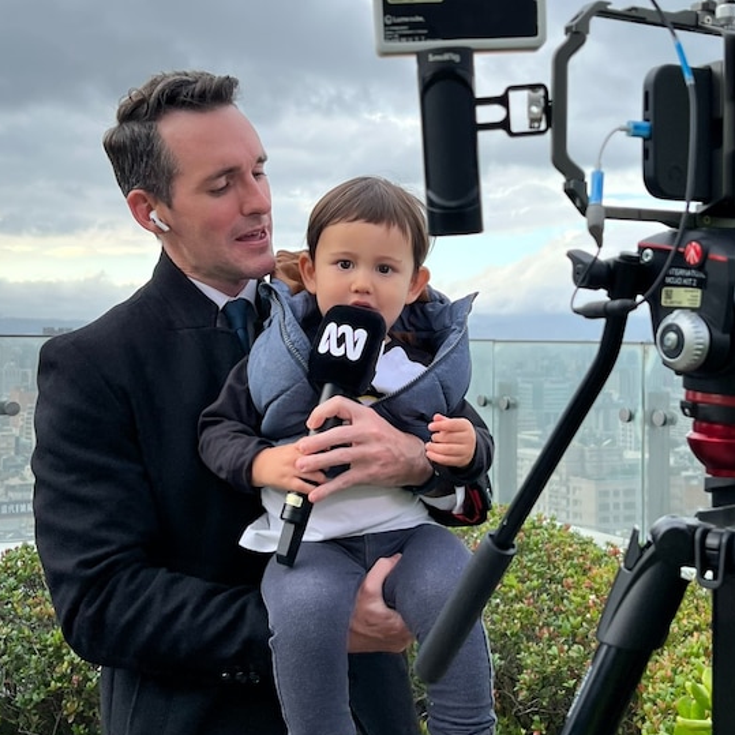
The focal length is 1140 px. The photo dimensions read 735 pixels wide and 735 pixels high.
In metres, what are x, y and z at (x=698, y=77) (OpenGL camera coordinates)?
(0.33, 0.29, -1.12)

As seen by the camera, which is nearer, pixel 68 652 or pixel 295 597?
pixel 295 597

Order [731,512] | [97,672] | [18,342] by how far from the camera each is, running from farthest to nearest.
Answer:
[18,342] > [97,672] > [731,512]

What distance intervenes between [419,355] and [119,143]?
1.67ft

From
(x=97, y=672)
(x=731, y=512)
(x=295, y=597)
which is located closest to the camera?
(x=731, y=512)

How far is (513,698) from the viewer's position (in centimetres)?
331

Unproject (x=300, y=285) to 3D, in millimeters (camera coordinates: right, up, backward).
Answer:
(-93, 113, -1587)

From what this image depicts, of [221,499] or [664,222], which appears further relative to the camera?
[221,499]

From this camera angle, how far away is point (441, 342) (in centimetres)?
156

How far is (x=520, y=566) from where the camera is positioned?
358cm

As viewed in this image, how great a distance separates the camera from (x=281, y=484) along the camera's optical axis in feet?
4.40

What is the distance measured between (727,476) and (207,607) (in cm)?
65

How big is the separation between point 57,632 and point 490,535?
2456mm

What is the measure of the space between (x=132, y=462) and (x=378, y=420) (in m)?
0.33

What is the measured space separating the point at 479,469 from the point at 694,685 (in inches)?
24.5

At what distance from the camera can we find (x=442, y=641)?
45.1 inches

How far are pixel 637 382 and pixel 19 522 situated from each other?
256 centimetres

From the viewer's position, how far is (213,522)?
4.87ft

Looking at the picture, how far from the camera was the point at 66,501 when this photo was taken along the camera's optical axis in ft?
4.75

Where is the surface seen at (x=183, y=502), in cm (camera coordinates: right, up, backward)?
(-24, -17, -148)

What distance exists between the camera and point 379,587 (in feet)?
4.72

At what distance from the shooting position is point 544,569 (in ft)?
11.5
